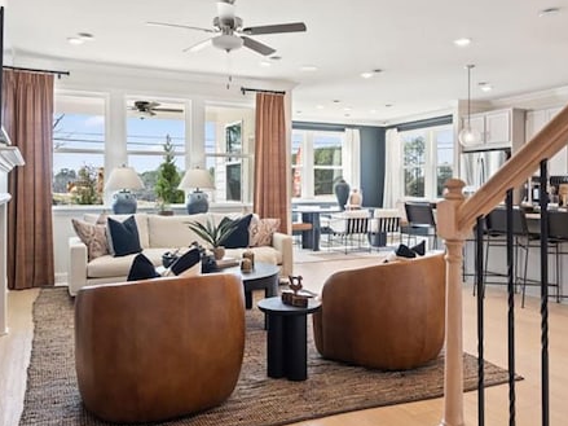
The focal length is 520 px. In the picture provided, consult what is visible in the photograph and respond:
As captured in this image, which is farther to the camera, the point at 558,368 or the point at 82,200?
the point at 82,200

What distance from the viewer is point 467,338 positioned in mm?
4113

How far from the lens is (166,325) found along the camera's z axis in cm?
247

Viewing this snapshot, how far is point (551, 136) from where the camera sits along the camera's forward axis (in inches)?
52.9

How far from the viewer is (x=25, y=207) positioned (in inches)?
236

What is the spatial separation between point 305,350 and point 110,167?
14.7 ft

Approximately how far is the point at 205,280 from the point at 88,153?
4742 millimetres

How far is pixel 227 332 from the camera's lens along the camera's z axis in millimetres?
2638

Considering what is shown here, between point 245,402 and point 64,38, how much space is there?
14.0 feet

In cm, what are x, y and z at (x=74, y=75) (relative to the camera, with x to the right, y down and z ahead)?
(-261, -171, 638)

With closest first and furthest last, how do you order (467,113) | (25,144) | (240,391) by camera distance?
(240,391) < (25,144) < (467,113)

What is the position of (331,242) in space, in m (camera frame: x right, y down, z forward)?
(0.95, 0.58, 10.33)

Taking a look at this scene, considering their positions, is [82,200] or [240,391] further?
[82,200]

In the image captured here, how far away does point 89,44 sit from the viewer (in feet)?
18.1

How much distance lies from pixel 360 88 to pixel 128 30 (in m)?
4.06

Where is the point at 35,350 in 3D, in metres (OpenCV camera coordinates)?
(-1.75, 0.97, 3.71)

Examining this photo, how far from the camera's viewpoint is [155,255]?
5.46 metres

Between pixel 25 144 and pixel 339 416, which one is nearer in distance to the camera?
pixel 339 416

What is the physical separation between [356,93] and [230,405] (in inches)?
259

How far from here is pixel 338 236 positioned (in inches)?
412

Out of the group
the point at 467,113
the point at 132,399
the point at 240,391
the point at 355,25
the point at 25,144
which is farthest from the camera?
the point at 467,113

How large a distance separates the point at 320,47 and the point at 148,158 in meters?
2.87

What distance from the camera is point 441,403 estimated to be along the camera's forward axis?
2810 millimetres
